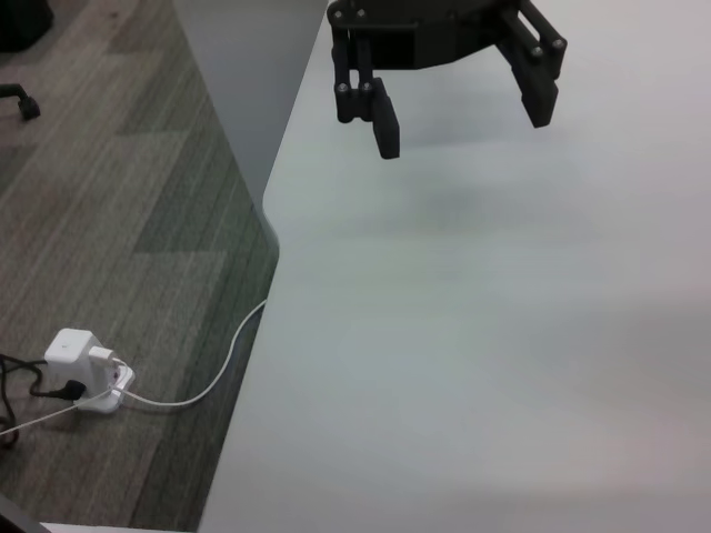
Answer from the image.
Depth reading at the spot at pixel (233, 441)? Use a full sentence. From the viewpoint of this photo, the spot at pixel (233, 441) is 32.9 centimeters away.
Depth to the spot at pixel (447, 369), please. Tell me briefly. The depth of the spot at pixel (447, 369) is 33.5 centimeters.
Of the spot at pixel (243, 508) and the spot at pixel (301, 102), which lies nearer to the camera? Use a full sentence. Of the spot at pixel (243, 508) and the spot at pixel (301, 102), the one in front from the camera's view is the spot at pixel (243, 508).
